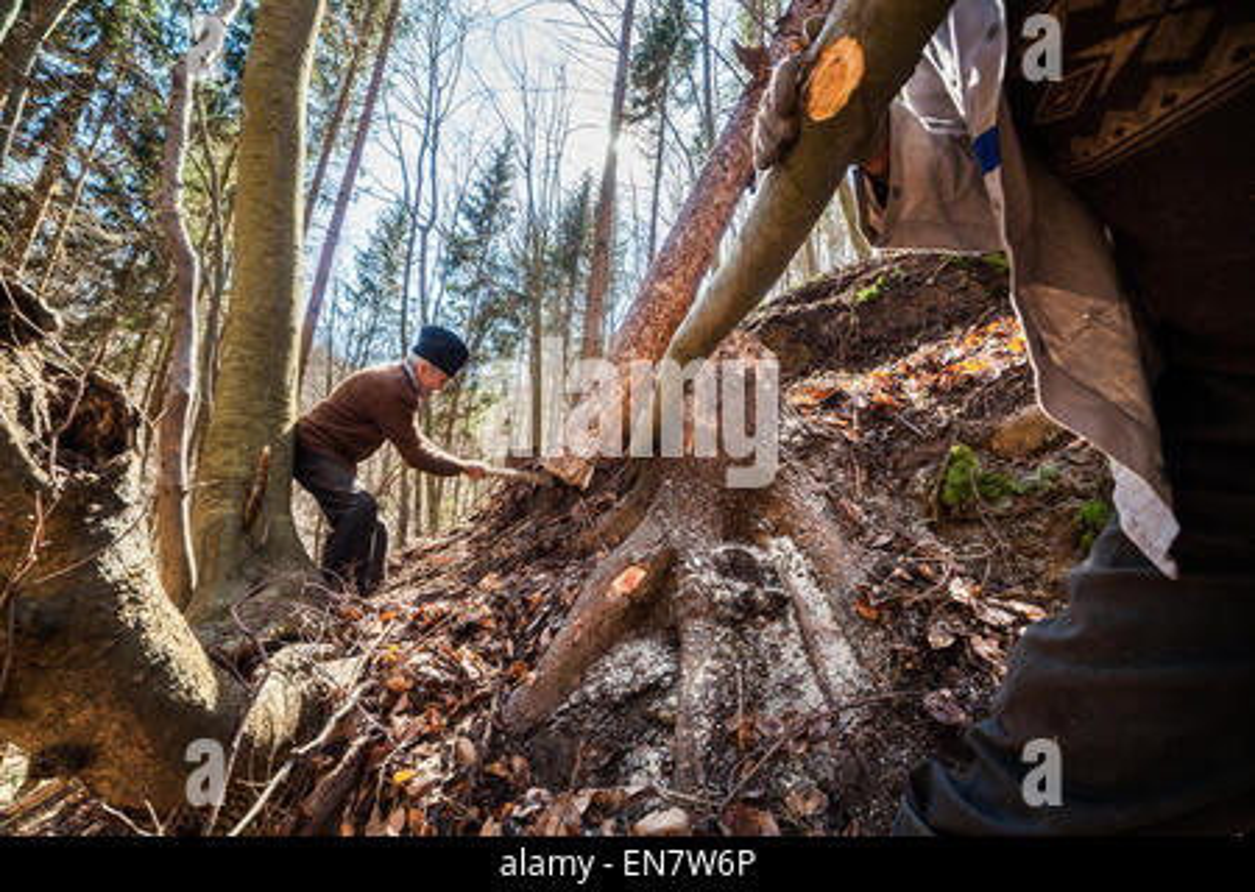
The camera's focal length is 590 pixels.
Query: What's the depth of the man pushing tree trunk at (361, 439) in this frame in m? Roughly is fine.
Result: 2.6 meters.
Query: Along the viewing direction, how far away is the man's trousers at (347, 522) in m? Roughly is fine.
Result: 2.5 meters.
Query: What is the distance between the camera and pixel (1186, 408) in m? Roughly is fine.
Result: 1.0 meters.
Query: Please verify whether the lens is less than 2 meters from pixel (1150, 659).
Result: Yes.
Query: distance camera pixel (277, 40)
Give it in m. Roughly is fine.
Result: 2.3 meters.
